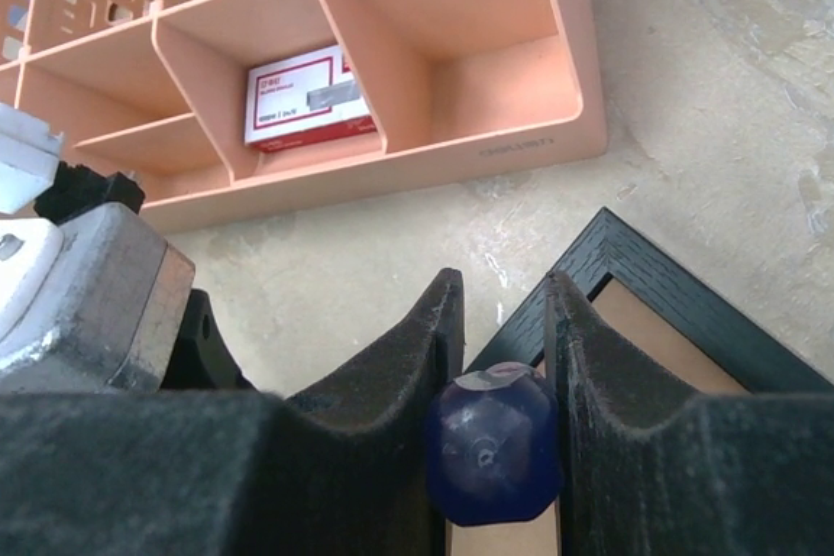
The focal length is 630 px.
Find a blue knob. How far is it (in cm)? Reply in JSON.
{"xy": [493, 419], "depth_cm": 9.6}
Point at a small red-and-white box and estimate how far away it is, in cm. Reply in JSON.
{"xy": [306, 96], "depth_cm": 27.7}
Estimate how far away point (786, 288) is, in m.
0.229
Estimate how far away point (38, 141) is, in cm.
13.1
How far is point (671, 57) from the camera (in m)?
0.265
